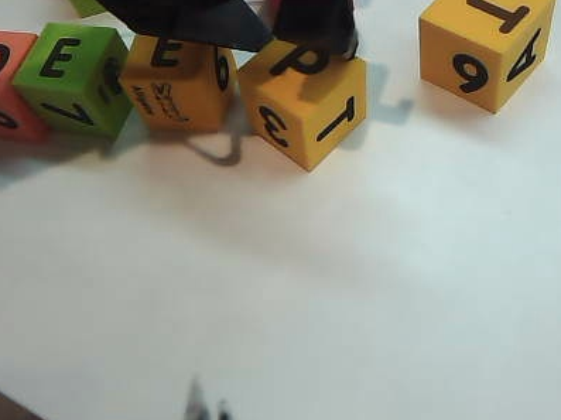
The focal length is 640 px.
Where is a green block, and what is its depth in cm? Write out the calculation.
Pixel: (67, 77)
Endpoints: (67, 130), (81, 26)
Apparent span = sqrt((81 - 67)^2 + (130 - 26)^2) = 105 px
True span: about 6.6 cm
Depth = focal length * true span / apparent span = 640 * 6.6 / 105 = 40.2 cm
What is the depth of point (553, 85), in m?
0.363
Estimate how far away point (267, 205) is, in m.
0.361
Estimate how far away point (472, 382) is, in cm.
28.8
